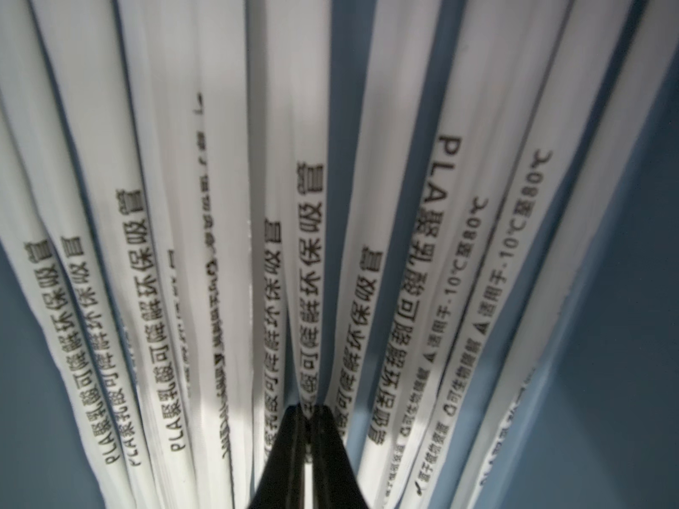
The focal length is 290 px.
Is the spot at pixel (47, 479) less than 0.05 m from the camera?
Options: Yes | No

No

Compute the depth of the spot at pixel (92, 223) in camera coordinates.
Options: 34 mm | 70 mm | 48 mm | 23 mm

70 mm

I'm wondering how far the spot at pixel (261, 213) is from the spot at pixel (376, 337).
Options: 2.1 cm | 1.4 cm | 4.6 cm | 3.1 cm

4.6 cm

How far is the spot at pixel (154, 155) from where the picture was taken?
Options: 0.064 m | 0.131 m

0.064 m

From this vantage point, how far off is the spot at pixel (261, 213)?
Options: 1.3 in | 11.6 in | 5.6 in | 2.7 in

2.7 in

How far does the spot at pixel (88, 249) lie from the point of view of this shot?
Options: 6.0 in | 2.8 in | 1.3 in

2.8 in

